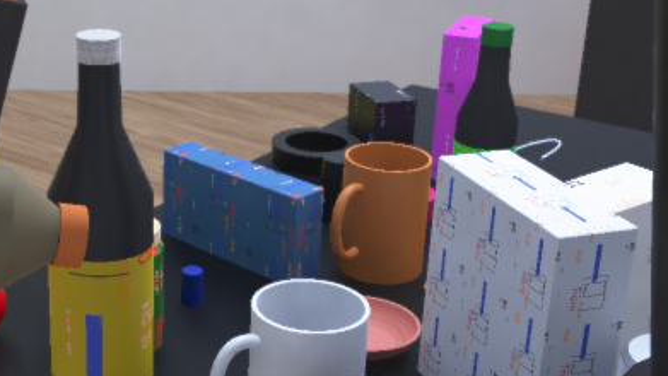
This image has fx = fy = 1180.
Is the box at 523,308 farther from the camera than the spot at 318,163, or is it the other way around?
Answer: the spot at 318,163
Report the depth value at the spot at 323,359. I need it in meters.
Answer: 0.820 meters
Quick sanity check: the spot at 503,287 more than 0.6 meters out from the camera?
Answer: yes
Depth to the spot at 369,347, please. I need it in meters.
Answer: 1.014 meters
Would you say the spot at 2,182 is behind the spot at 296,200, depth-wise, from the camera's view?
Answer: no
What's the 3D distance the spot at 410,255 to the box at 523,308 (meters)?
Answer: 0.308 meters
